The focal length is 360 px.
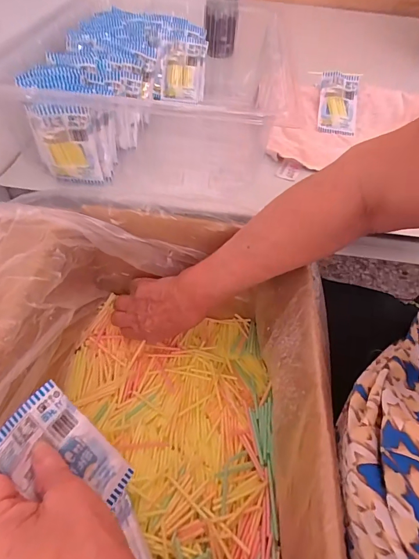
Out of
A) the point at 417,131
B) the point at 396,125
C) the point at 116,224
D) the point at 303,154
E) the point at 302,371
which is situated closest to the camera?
the point at 417,131

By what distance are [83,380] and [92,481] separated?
18.9 centimetres

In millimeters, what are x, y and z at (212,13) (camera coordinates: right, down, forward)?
(7, -522, 680)

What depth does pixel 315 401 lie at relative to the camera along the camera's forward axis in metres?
0.29

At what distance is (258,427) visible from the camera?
16.90 inches

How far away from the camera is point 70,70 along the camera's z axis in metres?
0.43

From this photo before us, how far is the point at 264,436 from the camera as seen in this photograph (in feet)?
1.38

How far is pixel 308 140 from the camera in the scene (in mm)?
544

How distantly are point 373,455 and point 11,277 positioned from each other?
11.98 inches

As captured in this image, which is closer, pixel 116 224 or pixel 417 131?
pixel 417 131

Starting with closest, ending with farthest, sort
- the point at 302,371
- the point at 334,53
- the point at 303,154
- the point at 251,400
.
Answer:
the point at 302,371
the point at 251,400
the point at 303,154
the point at 334,53

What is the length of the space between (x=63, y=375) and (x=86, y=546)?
0.27 metres

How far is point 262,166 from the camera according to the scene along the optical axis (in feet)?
1.68

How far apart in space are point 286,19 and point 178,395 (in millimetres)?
1289

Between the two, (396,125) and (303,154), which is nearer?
(303,154)

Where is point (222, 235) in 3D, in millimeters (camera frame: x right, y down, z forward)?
(16, -51, 409)

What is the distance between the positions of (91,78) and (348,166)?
34.2cm

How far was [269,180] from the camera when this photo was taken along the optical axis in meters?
0.50

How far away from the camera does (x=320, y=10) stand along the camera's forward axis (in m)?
1.13

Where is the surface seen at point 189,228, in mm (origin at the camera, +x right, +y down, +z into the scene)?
(-23, -58, 405)

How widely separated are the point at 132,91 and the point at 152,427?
447 millimetres

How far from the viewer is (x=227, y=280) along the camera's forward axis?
1.255 feet

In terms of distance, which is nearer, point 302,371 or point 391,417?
point 391,417
